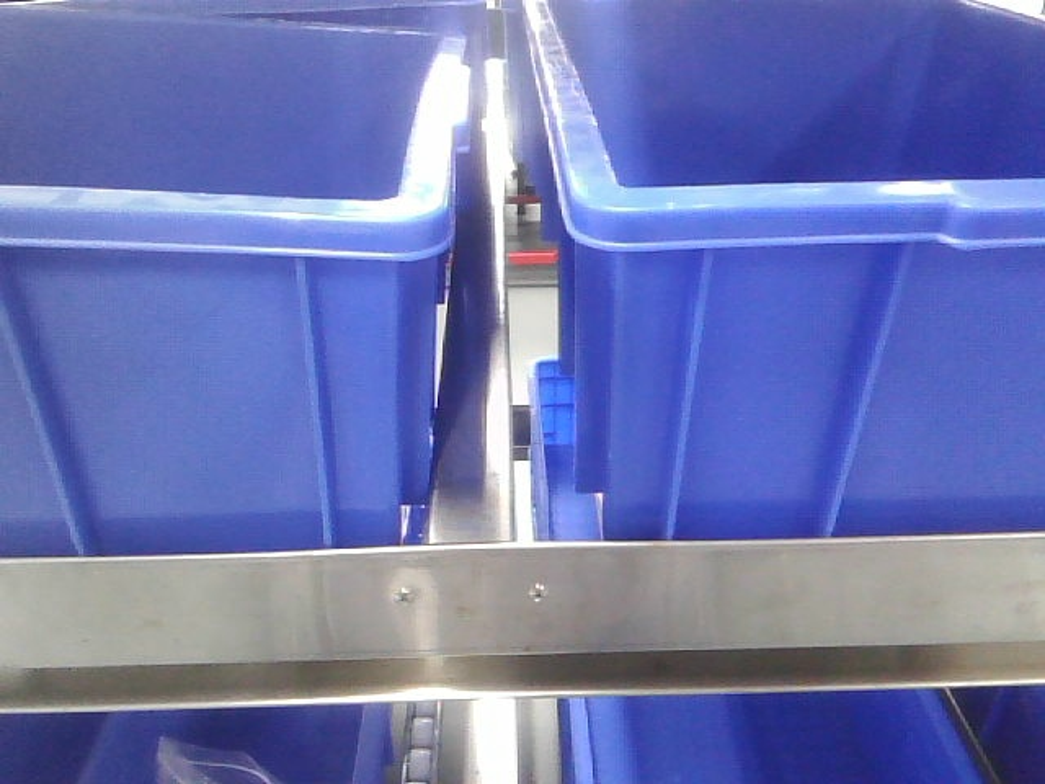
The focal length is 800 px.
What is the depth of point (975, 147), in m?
0.595
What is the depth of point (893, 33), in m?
0.669
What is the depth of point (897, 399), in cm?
31.4
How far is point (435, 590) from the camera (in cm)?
34.3
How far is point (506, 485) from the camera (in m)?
0.367
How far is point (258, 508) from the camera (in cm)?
33.4
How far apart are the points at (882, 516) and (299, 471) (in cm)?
24.7
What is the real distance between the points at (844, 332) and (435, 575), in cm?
19.0
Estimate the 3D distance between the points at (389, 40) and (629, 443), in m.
0.368
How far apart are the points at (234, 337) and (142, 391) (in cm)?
4.5
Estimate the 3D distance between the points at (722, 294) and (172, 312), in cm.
19.4
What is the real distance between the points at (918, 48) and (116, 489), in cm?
68.7
